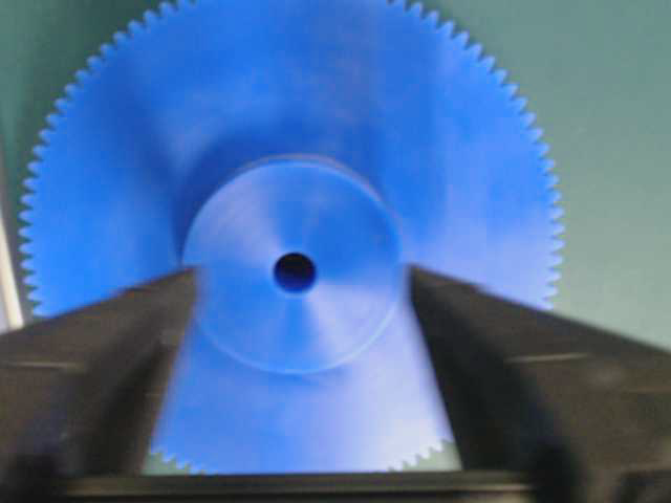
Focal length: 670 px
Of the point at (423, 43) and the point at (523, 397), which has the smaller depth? I'd say the point at (523, 397).
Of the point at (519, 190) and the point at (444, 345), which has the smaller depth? I'd say the point at (444, 345).
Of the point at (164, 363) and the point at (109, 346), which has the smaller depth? I'd say the point at (109, 346).
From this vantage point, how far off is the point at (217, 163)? Approximately 0.182 m.
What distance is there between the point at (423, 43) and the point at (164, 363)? Best guess: 0.105 m.
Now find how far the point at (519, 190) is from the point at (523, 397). It's about 0.105 m.
